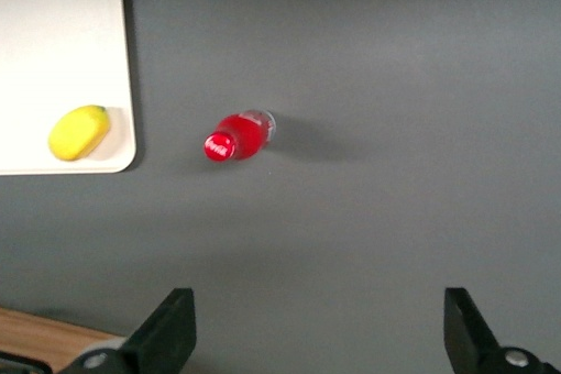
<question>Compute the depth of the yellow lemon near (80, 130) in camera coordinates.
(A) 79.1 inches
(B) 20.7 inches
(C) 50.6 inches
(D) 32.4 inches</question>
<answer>(B)</answer>
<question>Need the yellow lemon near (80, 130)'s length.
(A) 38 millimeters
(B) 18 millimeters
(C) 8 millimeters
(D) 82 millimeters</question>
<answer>(D)</answer>
